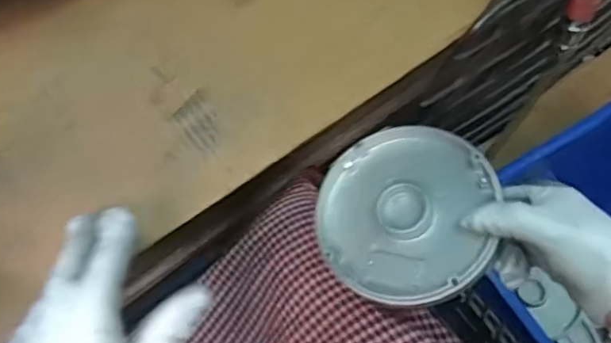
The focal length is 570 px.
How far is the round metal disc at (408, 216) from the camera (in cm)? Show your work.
Edges: (317, 197), (502, 197)
Physical span ≈ 14.4 cm
Span in pixels = 502 - 317 = 185 px
Distance from the camera = focal length · physical span / span in pixels = 570 · 14.4 / 185 = 44.4 cm
